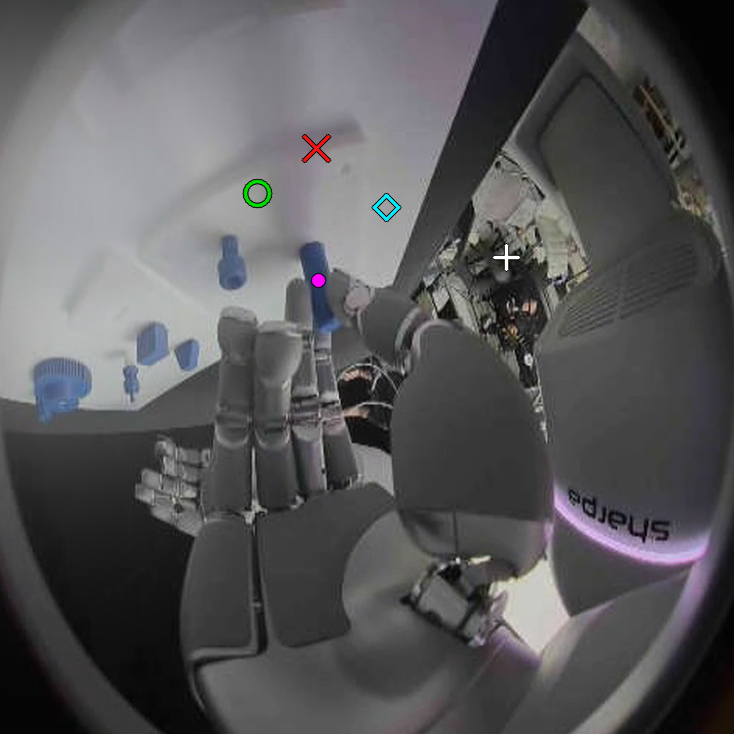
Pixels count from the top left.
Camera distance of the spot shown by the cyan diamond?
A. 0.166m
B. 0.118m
B.
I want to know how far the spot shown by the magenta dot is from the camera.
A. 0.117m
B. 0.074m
A.
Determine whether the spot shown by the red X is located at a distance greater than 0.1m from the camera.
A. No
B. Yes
A.
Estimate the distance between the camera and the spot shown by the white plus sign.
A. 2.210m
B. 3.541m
A.
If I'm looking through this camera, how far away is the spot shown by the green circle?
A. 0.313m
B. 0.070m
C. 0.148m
B.
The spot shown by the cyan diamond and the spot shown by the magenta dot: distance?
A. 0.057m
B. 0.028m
A.
